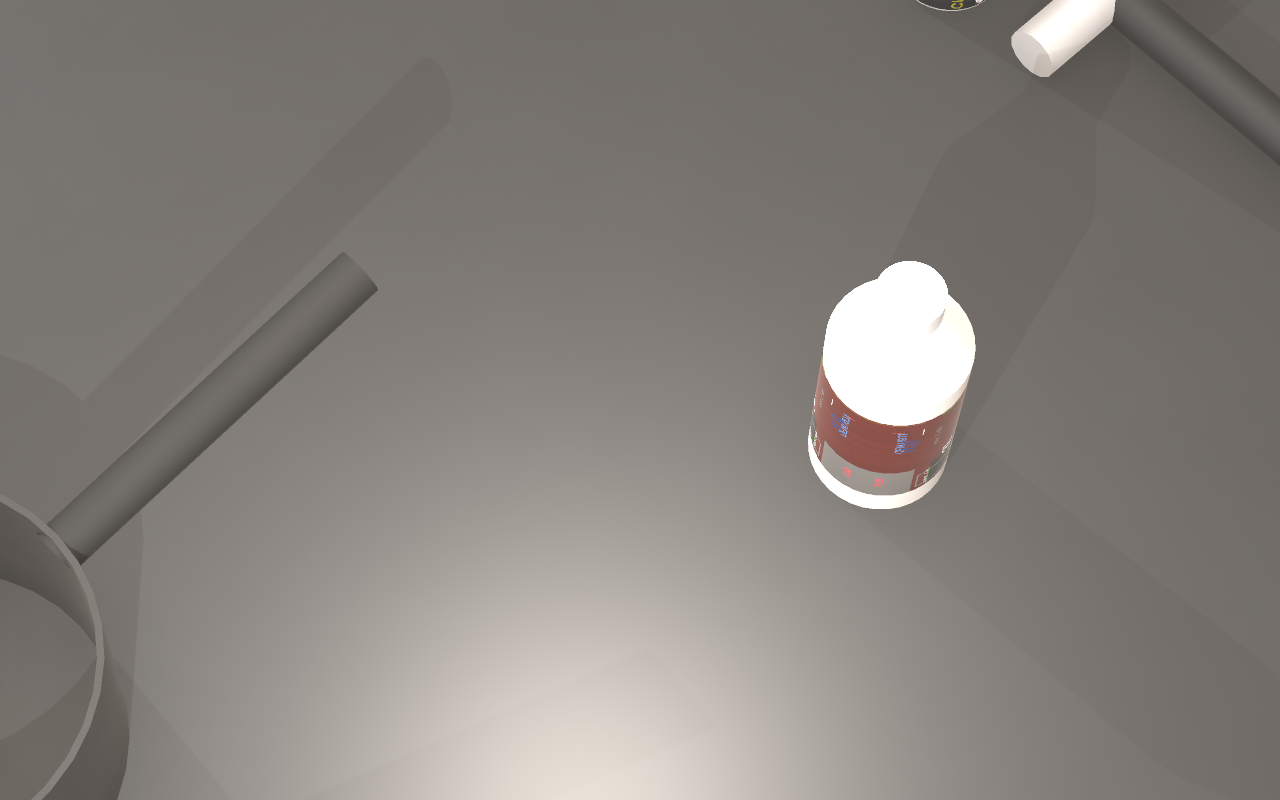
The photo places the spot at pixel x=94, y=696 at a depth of 1.18 metres.
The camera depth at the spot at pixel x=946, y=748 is 1.28 metres.
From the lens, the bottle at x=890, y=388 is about 1.24 metres away.
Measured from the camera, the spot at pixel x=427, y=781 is 1.27 metres away.
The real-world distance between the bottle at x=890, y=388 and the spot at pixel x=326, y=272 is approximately 0.24 metres.
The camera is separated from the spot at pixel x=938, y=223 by 1.40 metres.
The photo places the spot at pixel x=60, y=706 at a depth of 1.28 metres.
